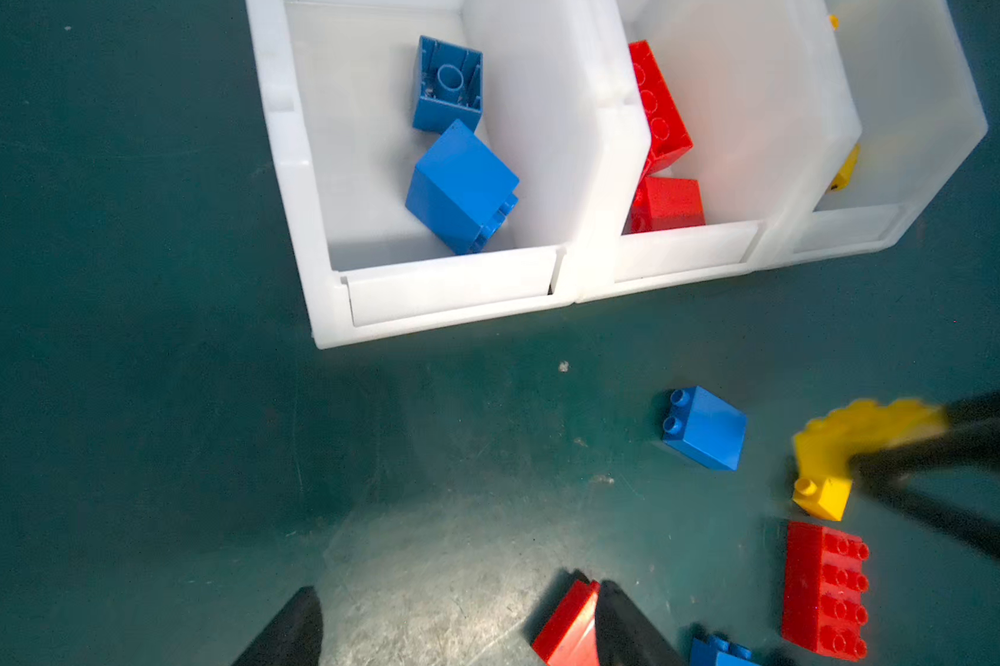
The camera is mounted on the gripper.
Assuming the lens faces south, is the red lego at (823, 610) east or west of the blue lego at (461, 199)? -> west
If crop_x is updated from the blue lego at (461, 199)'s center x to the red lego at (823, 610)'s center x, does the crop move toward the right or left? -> right
